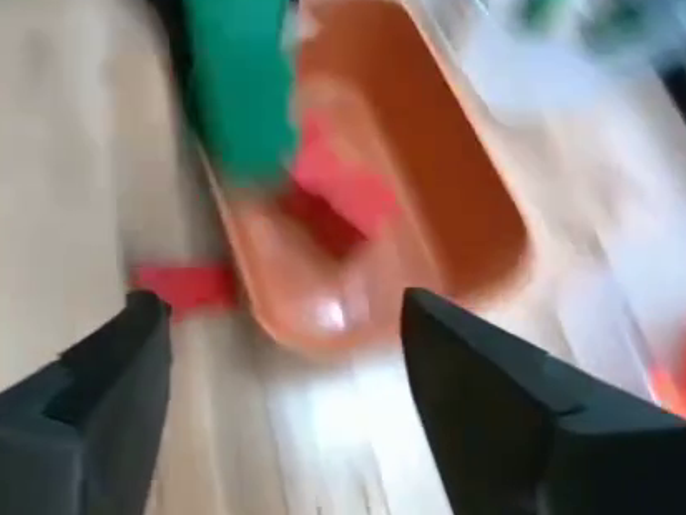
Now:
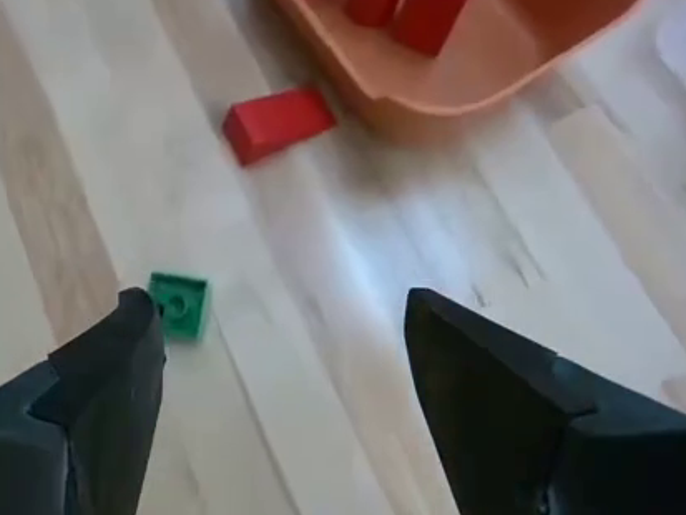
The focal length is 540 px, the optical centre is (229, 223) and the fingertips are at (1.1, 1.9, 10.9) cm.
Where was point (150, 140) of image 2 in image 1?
[63, 270]
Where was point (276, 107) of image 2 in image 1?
[182, 276]
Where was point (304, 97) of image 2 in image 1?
[214, 271]
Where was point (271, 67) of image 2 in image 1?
[196, 232]
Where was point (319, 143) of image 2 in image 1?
[216, 319]
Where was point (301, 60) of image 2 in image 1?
[224, 234]
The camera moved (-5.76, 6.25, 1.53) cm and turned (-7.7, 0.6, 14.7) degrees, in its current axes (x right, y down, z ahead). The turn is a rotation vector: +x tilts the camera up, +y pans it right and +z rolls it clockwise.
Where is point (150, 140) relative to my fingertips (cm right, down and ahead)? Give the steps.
Match in image 1: (63, 270)
Lens distortion: small
Corrected for the turn = (63, 270) rotated by (7.7, -0.6, -14.7) degrees = (66, 239)
Shift in y = 239 - 140 = 99 px
Pixels from centre = 239 - 223 = 16 px
Depth = (focal length × move down - pixels from centre × move ahead) / shift = (540 × 6.25 - 16 × 1.53) / 99 = (3375 - 24.48) / 99 = 3350.52 / 99 = 33.8 cm
Right of the camera = (x - centre x) × depth / focal length = (150 - 229) × 33.8 / 540 = -4.9 cm
Down from the camera = (y - centre y) × depth / focal length = (140 - 223) × 33.8 / 540 = -5.2 cm
From the fingertips = (right, down, depth) - fingertips = (-4.9, -5.2, 33.8) - (1.1, 1.9, 10.9) = (-6.0, -7.1, 22.9) cm
Between the fingers? no
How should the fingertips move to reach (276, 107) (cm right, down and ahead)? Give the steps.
Match in image 1: (182, 276)
Lens distortion: small
Corrected for the turn = (182, 276) rotated by (7.7, -0.6, -14.7) degrees = (182, 215)
Shift in y = 215 - 107 = 108 px
Pixels from centre = 215 - 223 = -8 px
Depth = (focal length × move down - pixels from centre × move ahead) / shift = (540 × 6.25 - (-8) × 1.53) / 108 = (3375 - (-12.24)) / 108 = 3387.24 / 108 = 31.4 cm
Right of the camera = (x - centre x) × depth / focal length = (276 - 229) × 31.4 / 540 = 2.7 cm
Down from the camera = (y - centre y) × depth / focal length = (107 - 223) × 31.4 / 540 = -6.7 cm
From the fingertips = (right, down, depth) - fingertips = (2.7, -6.7, 31.4) - (1.1, 1.9, 10.9) = (1.6, -8.6, 20.5) cm
Between the fingers? no
